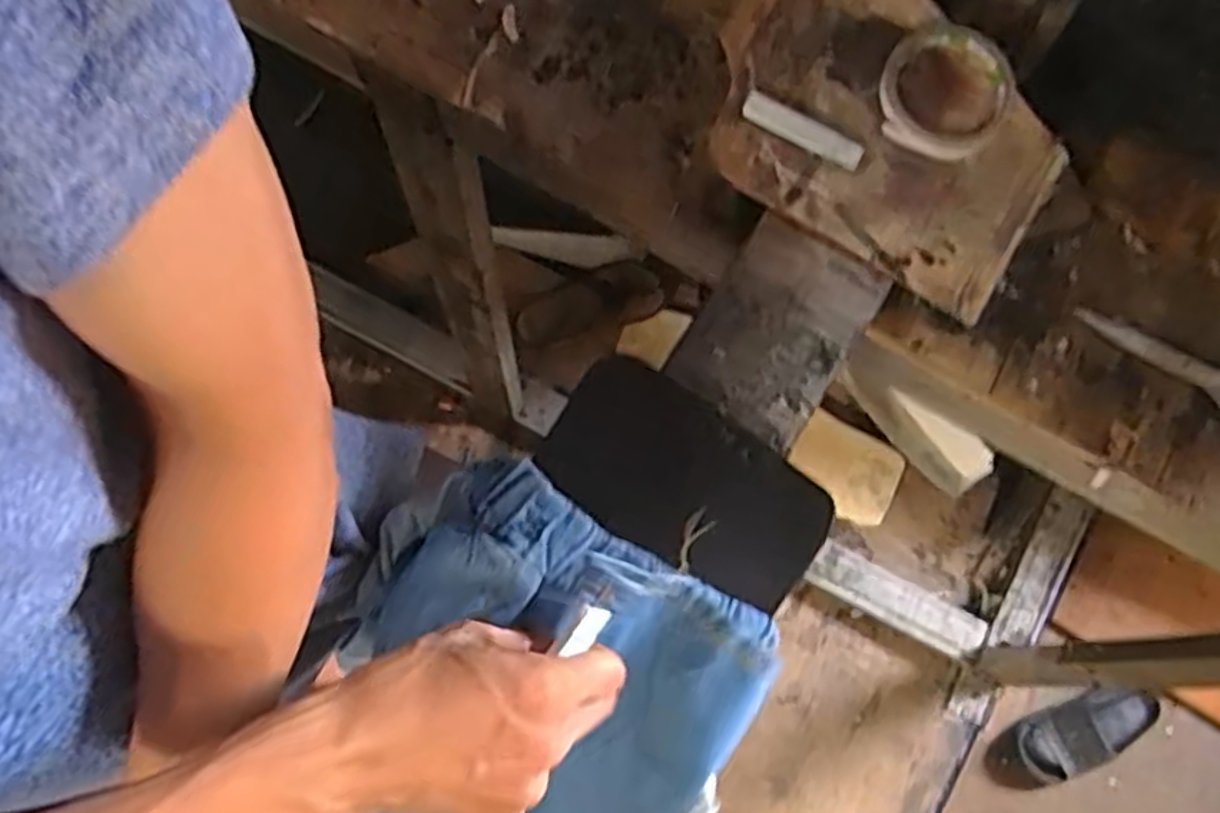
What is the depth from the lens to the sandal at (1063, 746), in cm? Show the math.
Opposite edges: (988, 772), (1161, 702)
True span parallel to the image plane ≈ 28.2 cm
Apparent span = sqrt((1161 - 988)^2 + (772 - 702)^2) = 187 px
Focal length ≈ 910 px
Distance from the camera = focal length * true span / apparent span = 910 * 28.2 / 187 = 137.2 cm
